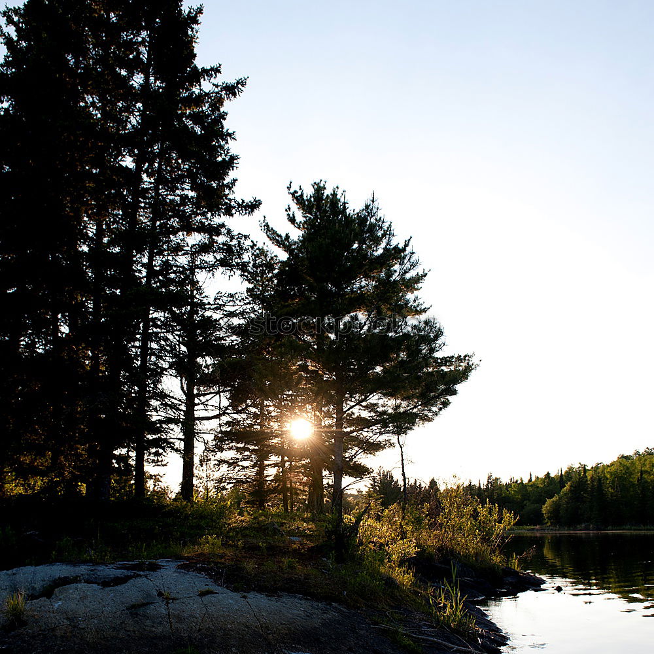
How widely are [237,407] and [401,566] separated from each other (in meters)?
9.70

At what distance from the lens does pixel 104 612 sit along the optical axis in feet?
19.6

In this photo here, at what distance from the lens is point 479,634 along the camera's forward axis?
10.2 meters

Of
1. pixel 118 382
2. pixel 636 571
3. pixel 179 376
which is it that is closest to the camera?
pixel 118 382

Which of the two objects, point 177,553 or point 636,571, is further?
point 636,571

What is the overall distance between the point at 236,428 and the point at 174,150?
12.5 metres

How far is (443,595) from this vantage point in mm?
10531

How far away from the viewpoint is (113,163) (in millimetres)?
15016

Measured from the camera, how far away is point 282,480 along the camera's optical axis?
24703 millimetres

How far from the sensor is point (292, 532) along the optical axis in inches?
545

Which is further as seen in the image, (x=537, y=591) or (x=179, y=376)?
(x=537, y=591)

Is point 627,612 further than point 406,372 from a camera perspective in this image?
No

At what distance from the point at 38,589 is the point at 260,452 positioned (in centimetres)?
1803

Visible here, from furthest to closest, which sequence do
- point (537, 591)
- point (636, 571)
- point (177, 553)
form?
point (636, 571) > point (537, 591) > point (177, 553)

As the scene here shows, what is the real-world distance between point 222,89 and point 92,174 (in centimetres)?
600

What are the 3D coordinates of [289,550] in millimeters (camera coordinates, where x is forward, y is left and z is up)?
(11344, 925, -5511)

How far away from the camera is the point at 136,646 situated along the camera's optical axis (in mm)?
5391

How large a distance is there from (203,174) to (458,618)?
15.6 meters

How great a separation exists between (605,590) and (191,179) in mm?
22713

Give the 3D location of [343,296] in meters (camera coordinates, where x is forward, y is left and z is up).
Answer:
(19.70, -0.71, 1.30)

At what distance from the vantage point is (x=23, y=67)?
541 inches

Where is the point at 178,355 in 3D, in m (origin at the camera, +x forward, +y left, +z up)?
(15.30, 4.94, -0.94)

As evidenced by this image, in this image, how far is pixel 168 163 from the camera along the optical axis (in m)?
16.3
